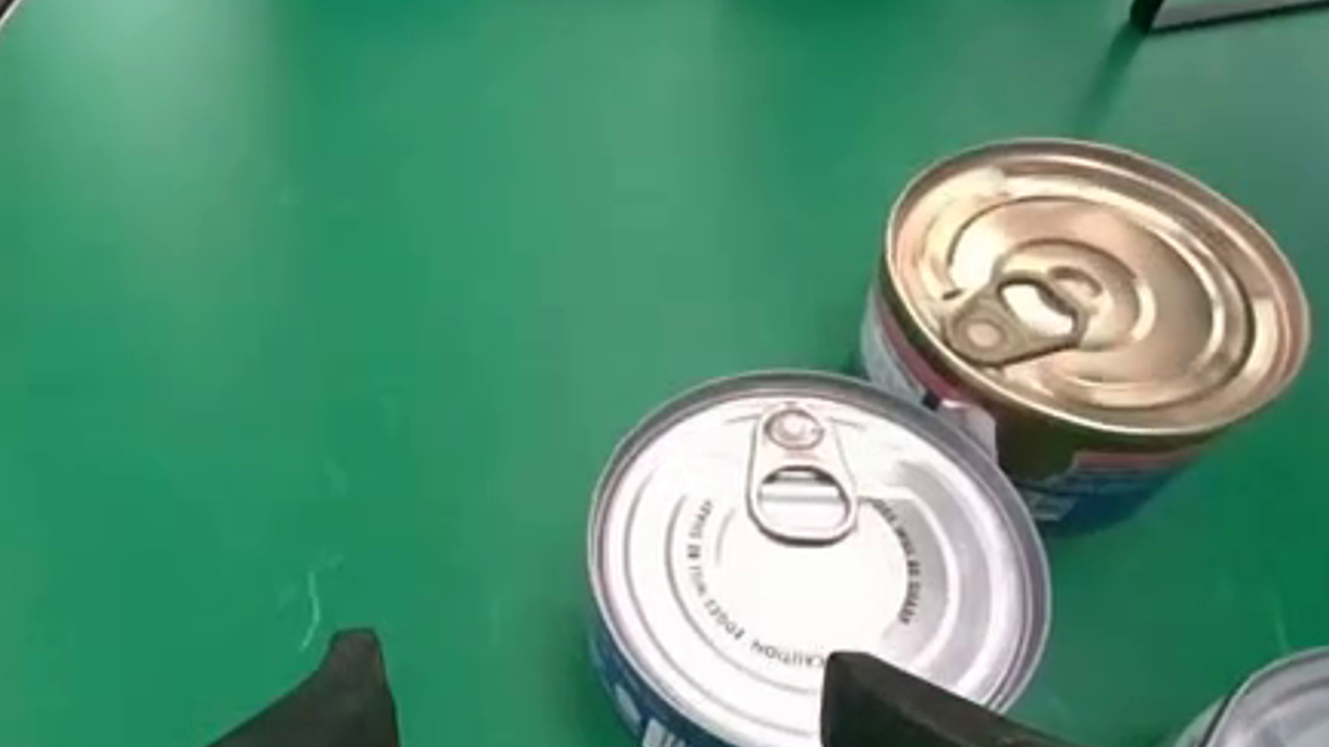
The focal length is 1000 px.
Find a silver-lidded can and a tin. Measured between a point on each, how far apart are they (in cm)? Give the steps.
Silver-lidded can: pixel (809, 525), depth ≈ 19.4 cm
Tin: pixel (1088, 307), depth ≈ 20.8 cm
Difference in the image plane ≈ 7.8 cm
Depth difference = 20.8 - 19.4 = 1.4 cm
Total distance = sqrt(difference in the image plane^2 + depth difference^2) = sqrt(7.8^2 + 1.4^2) = 7.9 cm
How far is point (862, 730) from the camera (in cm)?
9.3
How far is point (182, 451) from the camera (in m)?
0.242
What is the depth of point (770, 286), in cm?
27.0
